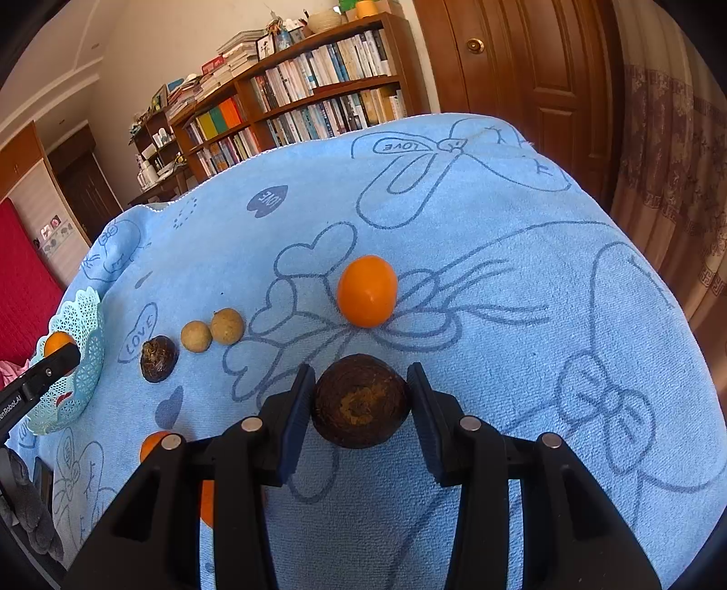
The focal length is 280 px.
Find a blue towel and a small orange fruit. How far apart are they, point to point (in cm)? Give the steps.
Blue towel: at (528, 310), depth: about 14.5 cm
Small orange fruit: at (367, 285), depth: about 15.3 cm
Offset across the image: about 9.7 cm
Depth offset = 15.3 - 14.5 = 0.8 cm
Straight-line distance = sqrt(offset across the image^2 + depth offset^2) = sqrt(9.7^2 + 0.8^2) = 9.7 cm
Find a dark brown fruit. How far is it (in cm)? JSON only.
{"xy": [359, 396], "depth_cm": 10.3}
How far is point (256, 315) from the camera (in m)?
0.202
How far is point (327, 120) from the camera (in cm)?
107.0
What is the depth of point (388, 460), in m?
0.114
